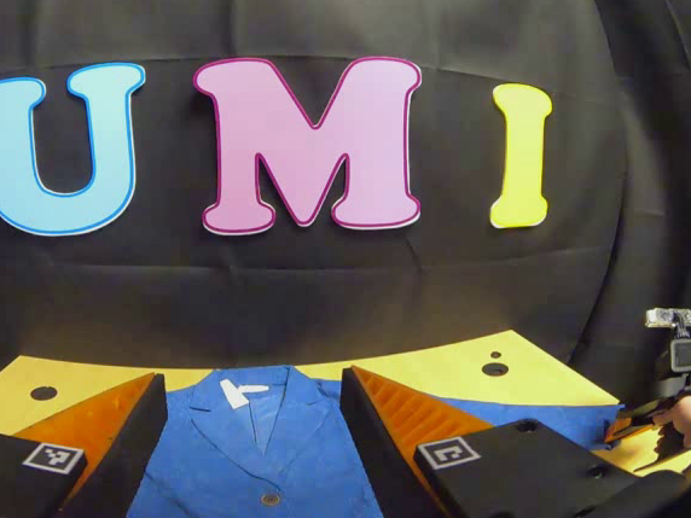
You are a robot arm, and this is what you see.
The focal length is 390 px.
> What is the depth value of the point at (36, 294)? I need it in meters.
0.510 m.
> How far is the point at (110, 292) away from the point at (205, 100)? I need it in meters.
0.381 m.
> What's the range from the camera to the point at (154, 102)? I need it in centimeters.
44.0 cm.
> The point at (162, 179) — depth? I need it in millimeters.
489 mm.
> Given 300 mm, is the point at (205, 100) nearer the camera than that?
No.
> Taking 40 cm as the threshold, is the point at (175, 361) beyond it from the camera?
Yes.
